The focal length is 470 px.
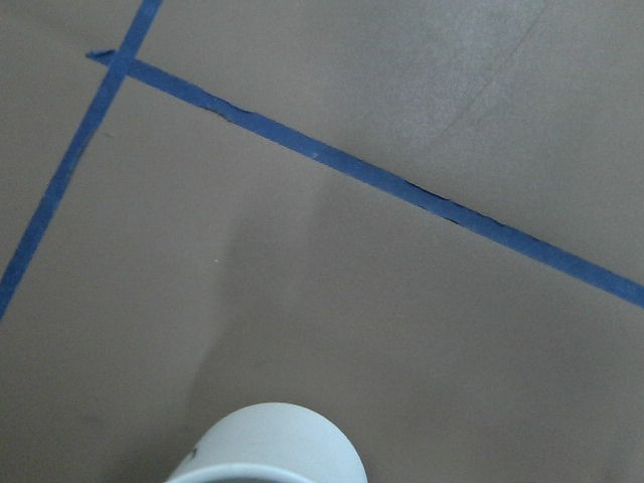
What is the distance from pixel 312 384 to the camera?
0.737 feet

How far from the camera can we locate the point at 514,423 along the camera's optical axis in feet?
0.73

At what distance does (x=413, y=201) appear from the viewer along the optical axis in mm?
229

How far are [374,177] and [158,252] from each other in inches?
4.45

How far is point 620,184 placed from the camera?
228 mm

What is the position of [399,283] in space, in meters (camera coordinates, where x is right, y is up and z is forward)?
(0.037, -0.021, 0.227)

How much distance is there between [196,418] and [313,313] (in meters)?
0.08

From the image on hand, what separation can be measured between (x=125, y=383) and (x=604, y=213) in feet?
0.81

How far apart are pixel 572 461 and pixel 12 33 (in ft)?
1.15

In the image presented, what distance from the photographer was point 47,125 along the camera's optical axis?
9.21 inches

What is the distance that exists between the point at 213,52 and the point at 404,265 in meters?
0.14

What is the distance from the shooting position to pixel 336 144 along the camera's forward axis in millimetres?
231

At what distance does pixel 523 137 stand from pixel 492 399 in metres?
0.13

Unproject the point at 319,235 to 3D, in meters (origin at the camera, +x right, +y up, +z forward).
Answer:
(-0.002, 0.002, 0.229)

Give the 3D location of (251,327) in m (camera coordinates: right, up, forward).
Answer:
(-0.035, -0.043, 0.227)

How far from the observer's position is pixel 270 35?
23.5 cm

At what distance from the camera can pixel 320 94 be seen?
0.763 feet

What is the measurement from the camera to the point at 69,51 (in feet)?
0.77
